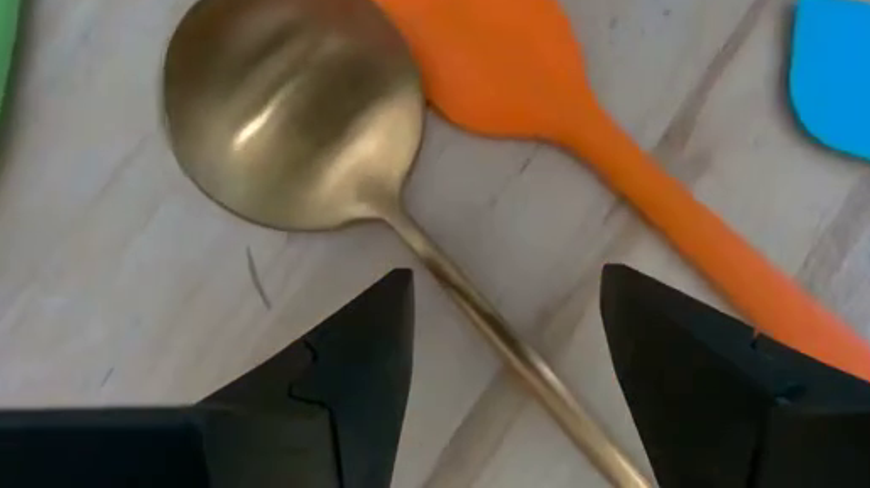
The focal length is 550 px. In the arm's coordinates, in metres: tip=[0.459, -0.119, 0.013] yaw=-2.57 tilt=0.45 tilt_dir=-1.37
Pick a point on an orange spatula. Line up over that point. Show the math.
Orange spatula: pixel (490, 41)
Going straight down, the gripper lands at: (486, 277)
Offset right in the picture: about 0.001 m
Offset up in the picture: about 0.053 m
Picture right, in the arm's axes = (cos(yaw), sin(yaw)) = (cos(-2.57), sin(-2.57)) = (-0.841, -0.541)
Picture up, in the arm's axes = (-sin(yaw), cos(yaw)) = (0.541, -0.841)
Move = offset right * picture right + offset up * picture up = 0.001 * (-0.841, -0.541) + 0.053 * (0.541, -0.841) = (0.028, -0.045) m
Goal = tip + move = (0.459, -0.119) + (0.028, -0.045) = (0.487, -0.164) m
Distance to move = sqrt(0.028^2 + (-0.045)^2) = 0.053 m
Lined up already (within 0.02 m)? 0.053 >= 0.02, so no
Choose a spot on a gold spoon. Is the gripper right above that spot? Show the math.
Gold spoon: pixel (296, 100)
Going straight down, the gripper lands at: (486, 277)
Offset right in the picture: about -0.041 m
Offset up in the picture: about 0.036 m
Picture right, in the arm's axes = (cos(yaw), sin(yaw)) = (cos(-2.57), sin(-2.57)) = (-0.841, -0.541)
Picture up, in the arm's axes = (-sin(yaw), cos(yaw)) = (0.541, -0.841)
Move = offset right * picture right + offset up * picture up = -0.041 * (-0.841, -0.541) + 0.036 * (0.541, -0.841) = (0.054, -0.008) m
Goal = tip + move = (0.459, -0.119) + (0.054, -0.008) = (0.513, -0.127) m
Distance to move = sqrt(0.054^2 + (-0.008)^2) = 0.055 m
Lined up (within 0.02 m)? 0.055 >= 0.02, so no
